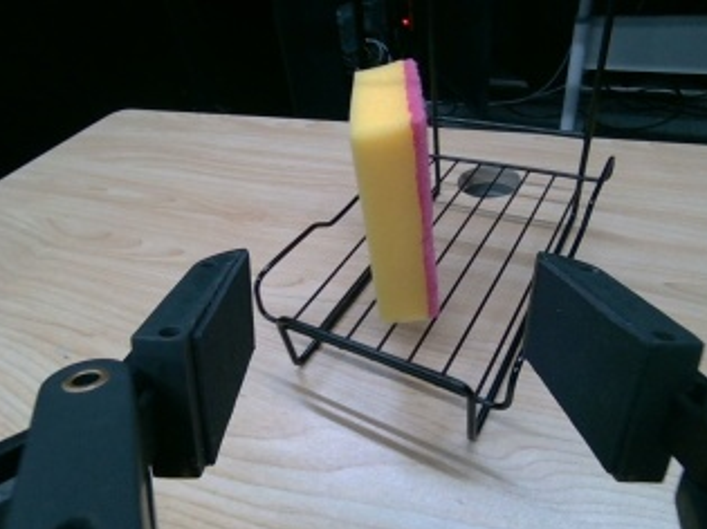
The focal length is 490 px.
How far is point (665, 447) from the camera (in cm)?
7.1
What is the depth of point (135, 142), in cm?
58.8
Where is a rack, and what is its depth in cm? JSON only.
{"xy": [512, 209], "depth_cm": 36.3}
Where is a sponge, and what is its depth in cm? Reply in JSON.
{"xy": [387, 108], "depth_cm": 19.3}
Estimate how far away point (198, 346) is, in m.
0.07
